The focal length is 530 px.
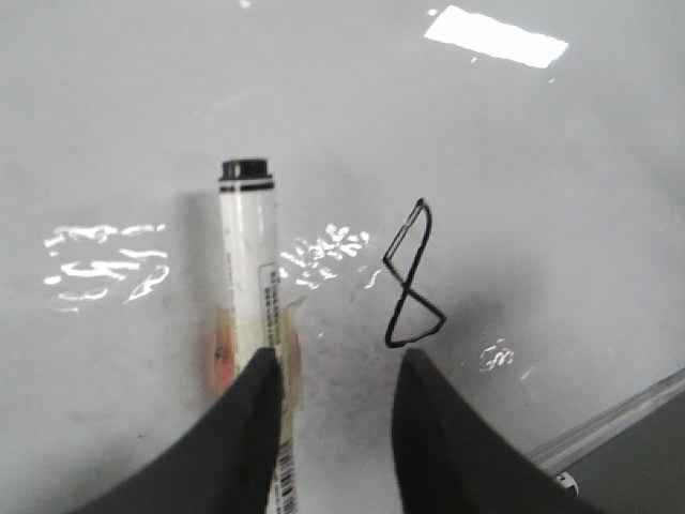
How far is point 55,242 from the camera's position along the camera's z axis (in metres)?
0.14

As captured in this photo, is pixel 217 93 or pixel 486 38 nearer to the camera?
pixel 217 93

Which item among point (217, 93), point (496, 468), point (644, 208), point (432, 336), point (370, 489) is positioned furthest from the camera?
point (644, 208)

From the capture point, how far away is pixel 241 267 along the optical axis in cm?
14.6

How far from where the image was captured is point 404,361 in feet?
0.35

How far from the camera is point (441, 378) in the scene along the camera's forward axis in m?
0.10

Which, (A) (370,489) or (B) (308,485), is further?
(A) (370,489)

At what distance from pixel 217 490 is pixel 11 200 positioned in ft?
0.34

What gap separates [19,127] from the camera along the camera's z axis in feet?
0.43

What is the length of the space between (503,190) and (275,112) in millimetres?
142

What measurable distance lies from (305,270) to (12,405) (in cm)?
9.5

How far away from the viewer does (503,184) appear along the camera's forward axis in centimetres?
27.2

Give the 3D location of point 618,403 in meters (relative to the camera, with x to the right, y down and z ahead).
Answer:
(0.197, 0.120, 0.381)

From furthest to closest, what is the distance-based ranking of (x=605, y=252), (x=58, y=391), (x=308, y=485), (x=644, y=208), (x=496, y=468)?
(x=644, y=208) → (x=605, y=252) → (x=308, y=485) → (x=58, y=391) → (x=496, y=468)

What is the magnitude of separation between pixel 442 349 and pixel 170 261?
139 millimetres

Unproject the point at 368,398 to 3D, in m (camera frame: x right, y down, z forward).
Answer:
(0.010, 0.067, 0.216)

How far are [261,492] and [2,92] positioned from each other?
11.2 cm

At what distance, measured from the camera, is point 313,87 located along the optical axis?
18.9 cm

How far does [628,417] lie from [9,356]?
0.40m

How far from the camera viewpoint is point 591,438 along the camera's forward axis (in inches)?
13.60

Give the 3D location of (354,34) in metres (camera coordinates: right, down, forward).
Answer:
(0.004, -0.075, 0.199)

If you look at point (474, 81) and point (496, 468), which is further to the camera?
point (474, 81)

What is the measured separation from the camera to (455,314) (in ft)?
0.82
